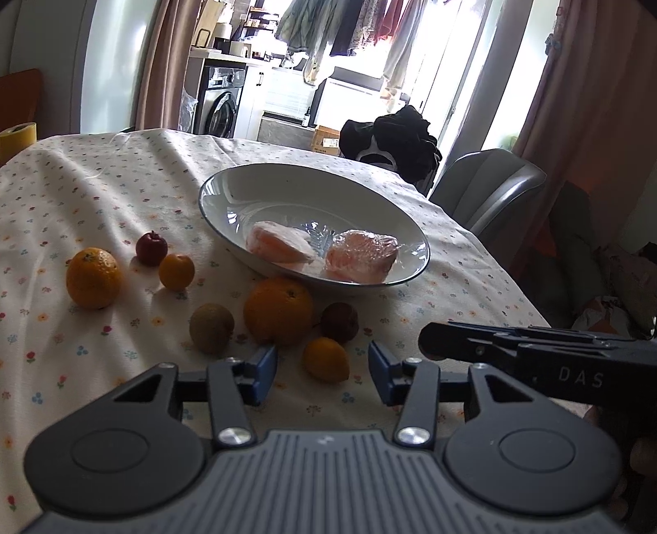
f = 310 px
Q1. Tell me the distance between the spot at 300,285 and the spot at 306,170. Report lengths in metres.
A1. Approximately 0.198 metres.

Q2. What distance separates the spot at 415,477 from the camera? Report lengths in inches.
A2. The depth is 1.8 inches.

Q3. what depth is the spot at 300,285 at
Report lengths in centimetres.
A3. 18.2 centimetres.

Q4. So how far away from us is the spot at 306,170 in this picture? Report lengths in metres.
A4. The spot at 306,170 sits about 0.335 metres away.

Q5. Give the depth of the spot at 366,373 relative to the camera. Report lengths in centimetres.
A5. The spot at 366,373 sits about 18.2 centimetres away.

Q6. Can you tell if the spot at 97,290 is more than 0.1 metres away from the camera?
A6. Yes.

